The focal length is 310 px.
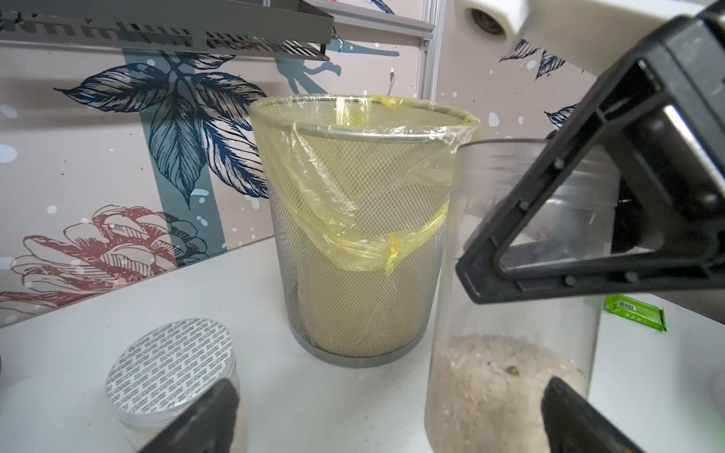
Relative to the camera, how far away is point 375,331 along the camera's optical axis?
1.238 ft

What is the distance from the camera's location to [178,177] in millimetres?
574

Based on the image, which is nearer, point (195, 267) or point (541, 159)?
point (541, 159)

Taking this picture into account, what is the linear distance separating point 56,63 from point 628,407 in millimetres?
833

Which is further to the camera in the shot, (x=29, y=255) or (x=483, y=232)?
(x=29, y=255)

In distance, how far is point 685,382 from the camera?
15.10 inches

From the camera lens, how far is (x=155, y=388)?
239 millimetres

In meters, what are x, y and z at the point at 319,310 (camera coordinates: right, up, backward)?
(-0.049, -0.091, -0.373)

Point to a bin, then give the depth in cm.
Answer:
(363,298), 34.8 cm

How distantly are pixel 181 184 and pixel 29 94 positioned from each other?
20.4 cm

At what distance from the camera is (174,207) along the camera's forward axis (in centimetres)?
58.5

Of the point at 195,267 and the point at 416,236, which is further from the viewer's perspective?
the point at 195,267

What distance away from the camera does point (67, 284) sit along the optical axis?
0.522 metres

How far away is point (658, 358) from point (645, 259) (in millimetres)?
500

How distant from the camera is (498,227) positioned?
0.337 ft

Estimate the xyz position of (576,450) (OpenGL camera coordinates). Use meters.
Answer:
(0.055, -0.054, -0.077)

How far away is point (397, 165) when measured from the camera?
0.884ft

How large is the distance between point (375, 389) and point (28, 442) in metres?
0.337
